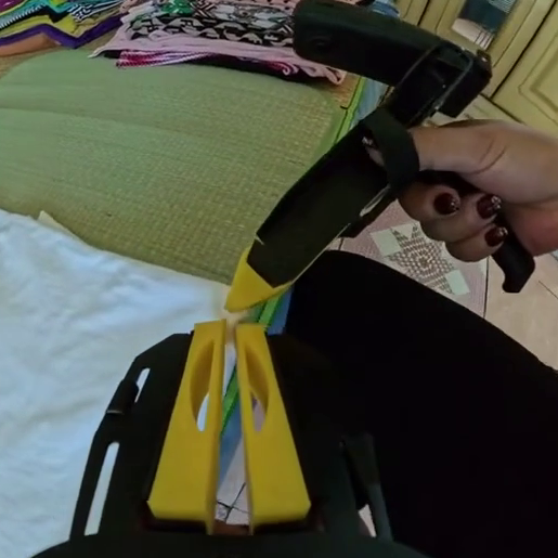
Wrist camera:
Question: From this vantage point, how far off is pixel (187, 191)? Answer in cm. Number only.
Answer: 35.9

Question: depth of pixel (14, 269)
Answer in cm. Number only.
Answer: 26.7

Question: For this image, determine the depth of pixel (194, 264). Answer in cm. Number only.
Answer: 31.1

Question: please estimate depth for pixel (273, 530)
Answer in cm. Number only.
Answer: 5.2

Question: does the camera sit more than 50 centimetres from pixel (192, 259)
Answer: Nope.

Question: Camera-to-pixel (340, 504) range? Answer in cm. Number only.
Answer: 5.6

